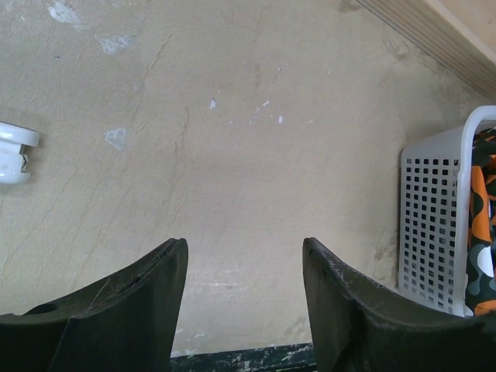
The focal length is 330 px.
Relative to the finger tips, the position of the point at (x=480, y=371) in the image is lower.
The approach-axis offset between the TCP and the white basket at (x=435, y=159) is 0.177m.
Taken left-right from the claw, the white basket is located 0.192m right.
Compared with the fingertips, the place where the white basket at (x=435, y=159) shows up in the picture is higher.
